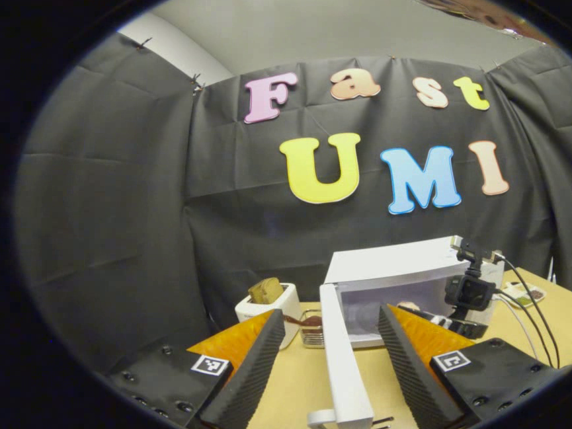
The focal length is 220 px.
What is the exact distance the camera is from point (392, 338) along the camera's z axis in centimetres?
9.4

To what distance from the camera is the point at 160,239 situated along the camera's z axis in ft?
2.56

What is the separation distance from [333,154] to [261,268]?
25.99 inches

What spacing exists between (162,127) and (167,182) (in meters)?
0.34

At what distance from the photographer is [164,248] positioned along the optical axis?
78.9 cm

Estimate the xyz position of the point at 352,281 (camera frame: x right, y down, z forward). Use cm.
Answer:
(13.9, 16.9, 42.3)

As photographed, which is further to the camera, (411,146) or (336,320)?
(411,146)

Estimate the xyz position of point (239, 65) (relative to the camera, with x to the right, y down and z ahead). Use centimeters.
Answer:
(-78.3, -228.4, 217.5)

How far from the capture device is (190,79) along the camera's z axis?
106.9 cm

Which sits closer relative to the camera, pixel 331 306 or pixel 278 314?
pixel 278 314

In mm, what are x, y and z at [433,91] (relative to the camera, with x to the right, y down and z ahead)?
(793, -822, 790)

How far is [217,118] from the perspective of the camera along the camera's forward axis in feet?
3.42

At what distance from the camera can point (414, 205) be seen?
791mm

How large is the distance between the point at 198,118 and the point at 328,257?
1.09m

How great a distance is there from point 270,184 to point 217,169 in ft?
0.96

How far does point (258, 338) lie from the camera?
103 mm

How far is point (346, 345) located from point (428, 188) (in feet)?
2.79

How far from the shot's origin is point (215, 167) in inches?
38.62

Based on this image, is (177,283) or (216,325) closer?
(177,283)

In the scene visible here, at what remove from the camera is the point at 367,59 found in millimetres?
915

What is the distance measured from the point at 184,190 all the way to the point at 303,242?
0.64m

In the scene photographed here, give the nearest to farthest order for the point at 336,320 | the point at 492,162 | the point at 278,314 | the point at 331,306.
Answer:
the point at 278,314 < the point at 336,320 < the point at 331,306 < the point at 492,162

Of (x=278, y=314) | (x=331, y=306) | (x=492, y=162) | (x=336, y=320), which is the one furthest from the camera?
(x=492, y=162)
